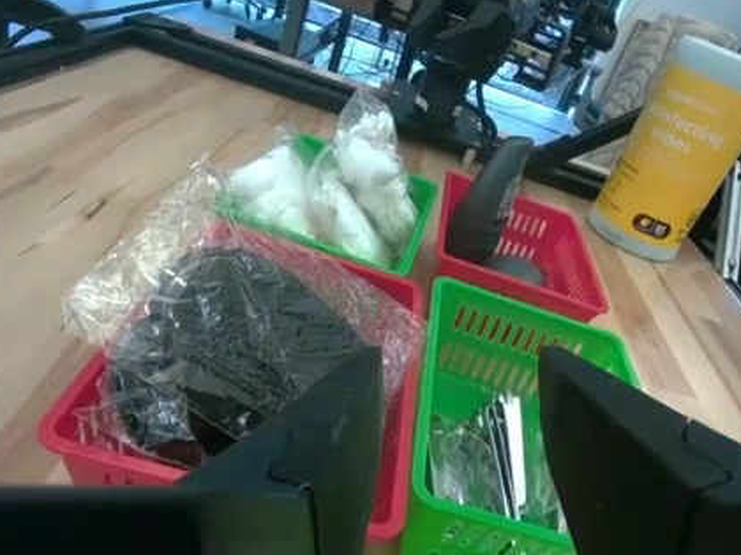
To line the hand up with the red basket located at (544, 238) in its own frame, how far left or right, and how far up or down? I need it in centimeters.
Right 9.5 centimeters; down 8.2 centimeters
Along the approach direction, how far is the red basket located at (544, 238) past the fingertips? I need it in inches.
14.3 inches
